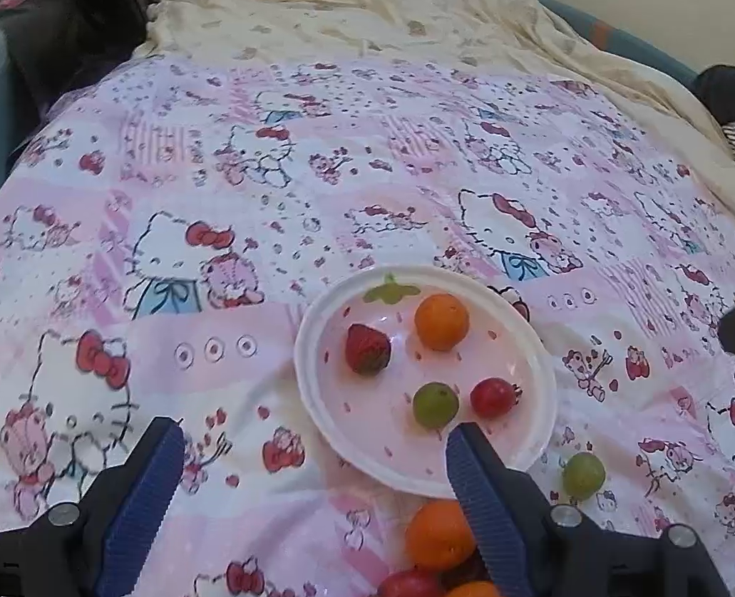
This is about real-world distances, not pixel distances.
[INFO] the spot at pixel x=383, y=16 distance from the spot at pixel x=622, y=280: 1.074 m.
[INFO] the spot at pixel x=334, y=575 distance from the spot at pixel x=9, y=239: 0.360 m.
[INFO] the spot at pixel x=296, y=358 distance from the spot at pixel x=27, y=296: 0.214 m.
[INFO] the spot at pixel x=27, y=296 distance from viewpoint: 0.259 m.
